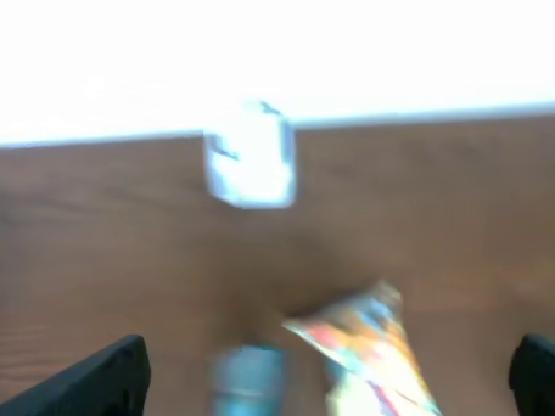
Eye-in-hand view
<question>Check whether the candy bar wrapper at (381,402) lies right of the TCP.</question>
<answer>yes</answer>
<question>Would the candy bar wrapper at (381,402) remain out ahead of the end effector after it moves 41 cm forward?</question>
<answer>no</answer>
<question>If I want the jaws centered on the candy bar wrapper at (381,402) vertically in the wrist view, how far up or down do I go? Tell me briefly.</question>
<answer>Nudge it 25.4 cm down.</answer>
